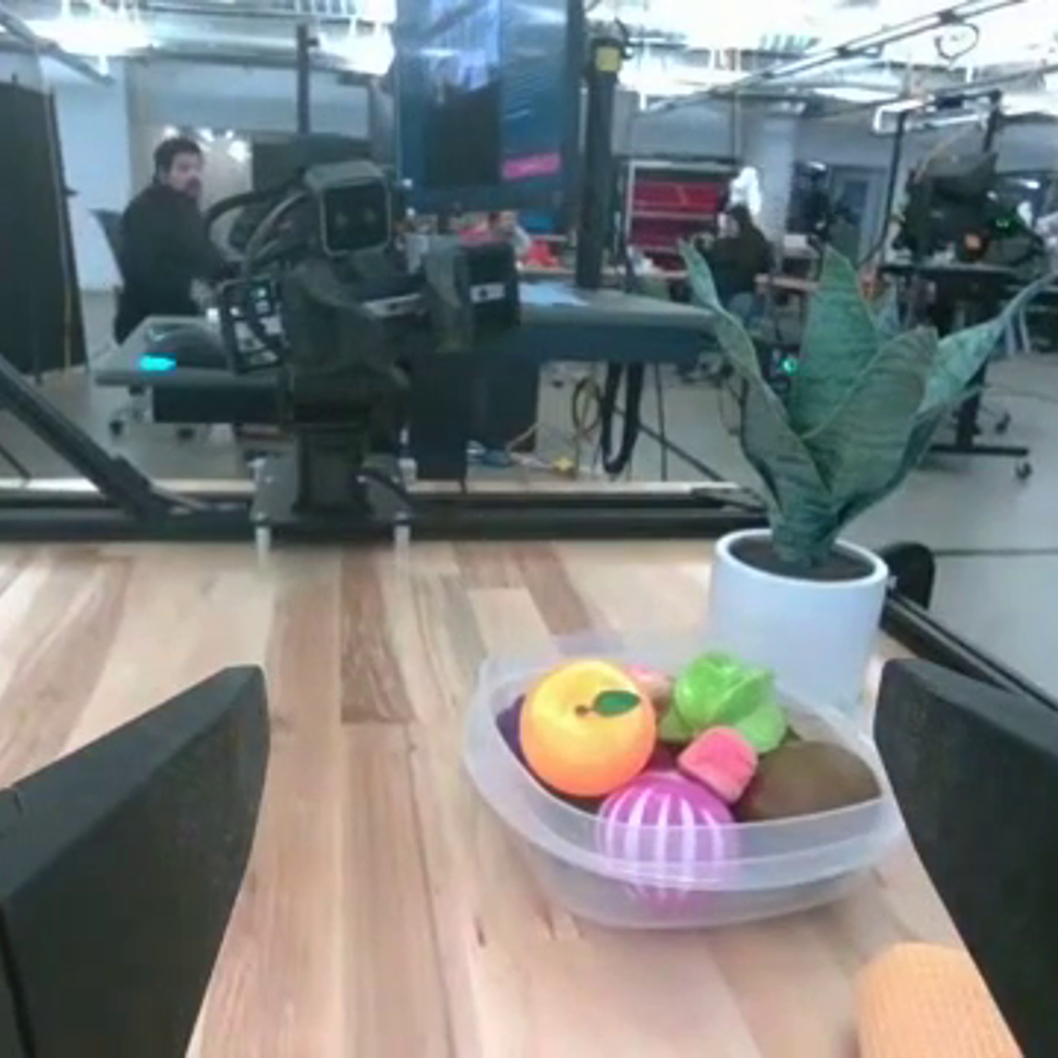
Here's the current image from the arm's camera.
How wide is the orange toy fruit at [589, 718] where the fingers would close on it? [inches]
roughly 2.0 in
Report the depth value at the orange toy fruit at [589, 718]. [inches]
roughly 14.0 in
